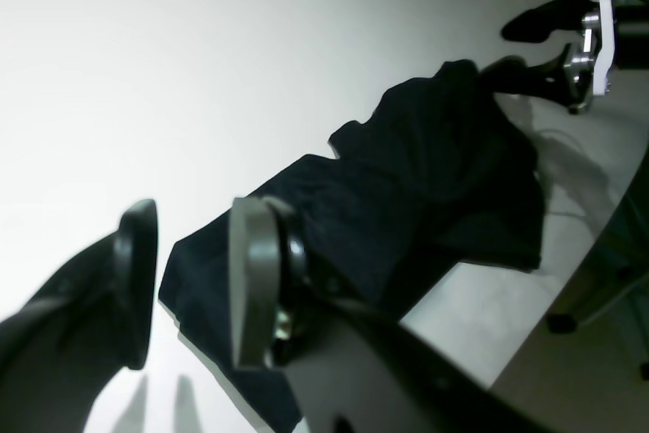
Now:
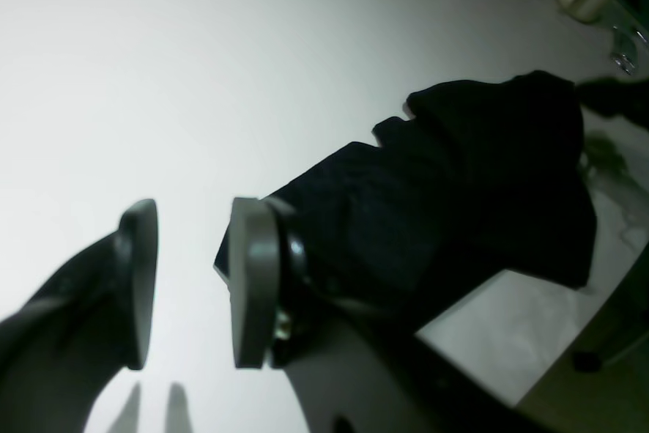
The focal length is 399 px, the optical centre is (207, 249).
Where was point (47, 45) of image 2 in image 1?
out of view
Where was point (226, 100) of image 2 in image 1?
[183, 102]
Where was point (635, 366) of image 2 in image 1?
[608, 323]
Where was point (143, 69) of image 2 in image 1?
[93, 76]
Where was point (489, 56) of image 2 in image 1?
[447, 35]
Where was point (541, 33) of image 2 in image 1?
[496, 8]
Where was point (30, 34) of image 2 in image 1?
out of view
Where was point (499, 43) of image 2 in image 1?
[456, 21]
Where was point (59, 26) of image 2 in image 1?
out of view
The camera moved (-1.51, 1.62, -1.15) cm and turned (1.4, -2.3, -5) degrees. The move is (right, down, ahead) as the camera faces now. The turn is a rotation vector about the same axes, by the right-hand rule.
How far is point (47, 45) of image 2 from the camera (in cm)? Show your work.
Match in image 1: out of view, so can't triangulate
Depth ≈ 39.9 cm
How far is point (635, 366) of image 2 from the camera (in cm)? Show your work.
Match in image 1: (608, 323)
Lens distortion: too large to triangulate
Depth ≈ 115.9 cm
